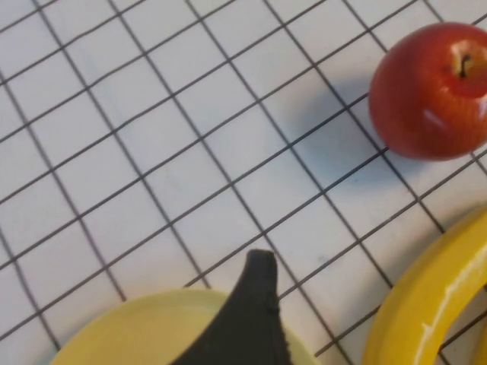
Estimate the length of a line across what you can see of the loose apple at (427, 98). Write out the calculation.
Physical span ≈ 7.5 cm
Edges: (427, 26), (427, 160)
Span in pixels = 160 − 26 = 134 px
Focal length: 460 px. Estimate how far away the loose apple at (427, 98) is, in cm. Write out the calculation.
Depth = focal length × physical span ÷ span in pixels = 460 × 7.5 ÷ 134 = 25.7 cm
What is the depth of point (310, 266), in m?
0.299
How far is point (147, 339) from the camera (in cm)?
28.8
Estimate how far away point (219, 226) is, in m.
0.309
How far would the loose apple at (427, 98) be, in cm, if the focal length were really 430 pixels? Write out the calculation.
Depth = focal length × physical span ÷ span in pixels = 430 × 7.5 ÷ 134 = 24.1 cm
